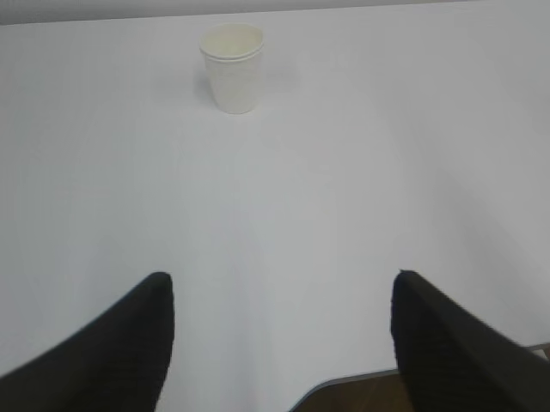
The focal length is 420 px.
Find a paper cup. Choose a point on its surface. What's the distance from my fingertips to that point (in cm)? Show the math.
Where the fingertips would meet: at (284, 316), depth ≈ 12.0 cm
Paper cup: at (233, 68), depth ≈ 46.6 cm
Ahead = object depth - fingertip depth = 46.6 - 12.0 = 34.6 cm
Right of the fingertips ≈ -4.9 cm
Down from the fingertips ≈ -17.2 cm
Total distance = √(ahead² + right² + down²) = √(34.6² + (-4.9)² + (-17.2)²) = 38.9 cm
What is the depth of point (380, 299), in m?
0.368
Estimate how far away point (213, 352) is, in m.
0.336
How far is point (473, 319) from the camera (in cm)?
9.1
